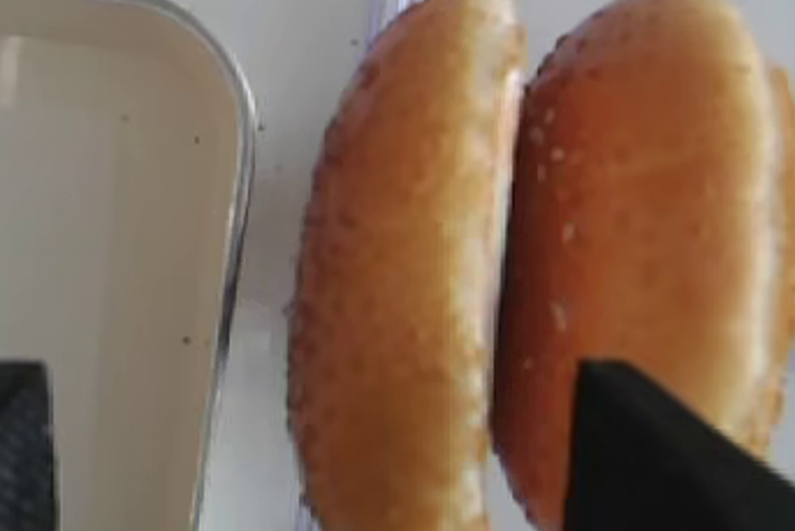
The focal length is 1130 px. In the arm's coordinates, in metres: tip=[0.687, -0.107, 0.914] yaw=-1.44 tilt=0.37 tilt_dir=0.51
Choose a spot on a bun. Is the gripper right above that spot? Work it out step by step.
Bun: at (406, 214)
Going straight down, the gripper lands at: (326, 402)
Error right in the image ≈ 0.009 m
Error up in the image ≈ 0.024 m
Image right, in the arm's axes = (cos(yaw), sin(yaw)) = (cos(-1.44), sin(-1.44)) = (0.130, -0.991)
Image up, in the arm's axes = (-sin(yaw), cos(yaw)) = (0.991, 0.130)
Move = error right × image right + error up × image up = 0.009 × (0.130, -0.991) + 0.024 × (0.991, 0.130) = (0.025, -0.006) m
Goal = tip + move = (0.687, -0.107) + (0.025, -0.006) = (0.712, -0.113) m
Distance to move = √(0.025² + (-0.006)²) = 0.026 m
Lined up (within 0.02 m)? 0.026 ≥ 0.02, so no
